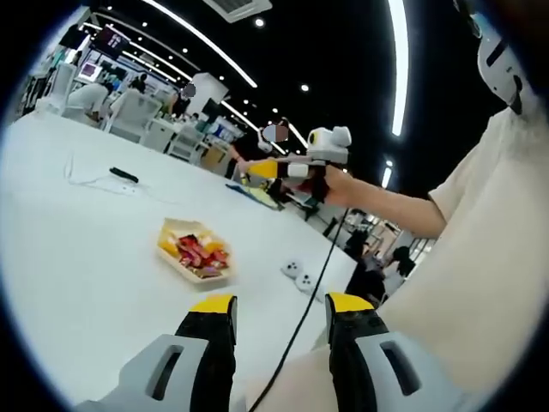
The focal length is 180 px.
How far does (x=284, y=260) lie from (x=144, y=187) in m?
0.585

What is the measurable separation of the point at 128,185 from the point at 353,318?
2.035ft

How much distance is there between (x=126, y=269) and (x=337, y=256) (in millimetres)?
1366

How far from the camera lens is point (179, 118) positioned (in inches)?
124.60

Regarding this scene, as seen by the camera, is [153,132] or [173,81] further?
[173,81]

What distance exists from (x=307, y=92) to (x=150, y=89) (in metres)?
4.393

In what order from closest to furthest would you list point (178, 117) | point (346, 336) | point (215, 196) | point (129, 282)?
point (346, 336) < point (129, 282) < point (215, 196) < point (178, 117)

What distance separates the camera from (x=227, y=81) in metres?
4.212

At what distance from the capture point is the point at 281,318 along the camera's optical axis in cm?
37.9

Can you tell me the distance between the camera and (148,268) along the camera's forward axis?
26.5 cm

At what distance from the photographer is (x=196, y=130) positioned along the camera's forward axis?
8.666 feet

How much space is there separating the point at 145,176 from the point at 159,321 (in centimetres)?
56.6

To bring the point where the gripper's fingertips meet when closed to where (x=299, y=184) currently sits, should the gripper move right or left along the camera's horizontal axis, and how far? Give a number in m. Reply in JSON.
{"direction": "right", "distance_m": 0.041}

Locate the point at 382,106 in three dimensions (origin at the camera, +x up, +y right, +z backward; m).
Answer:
(1.761, 1.754, -2.332)

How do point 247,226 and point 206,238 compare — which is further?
point 247,226

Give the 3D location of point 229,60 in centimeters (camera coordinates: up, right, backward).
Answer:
(310.9, -101.2, -272.5)

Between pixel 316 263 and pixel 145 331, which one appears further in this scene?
pixel 316 263

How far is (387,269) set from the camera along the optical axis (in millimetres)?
2269

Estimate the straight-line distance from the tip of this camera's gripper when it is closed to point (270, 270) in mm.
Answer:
462

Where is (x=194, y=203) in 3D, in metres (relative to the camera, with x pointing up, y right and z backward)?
(0.025, -0.322, -0.648)

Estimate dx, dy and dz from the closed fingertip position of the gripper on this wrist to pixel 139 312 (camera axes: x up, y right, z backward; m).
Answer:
(-0.100, -0.203, -0.055)

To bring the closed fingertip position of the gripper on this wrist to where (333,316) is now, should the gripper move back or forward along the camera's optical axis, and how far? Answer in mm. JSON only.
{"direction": "back", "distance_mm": 43}

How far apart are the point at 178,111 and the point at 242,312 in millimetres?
4218

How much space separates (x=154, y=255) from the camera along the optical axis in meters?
0.304

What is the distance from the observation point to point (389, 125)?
2666mm

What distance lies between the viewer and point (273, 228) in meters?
0.999

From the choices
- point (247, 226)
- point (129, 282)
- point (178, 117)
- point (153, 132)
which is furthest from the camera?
point (178, 117)
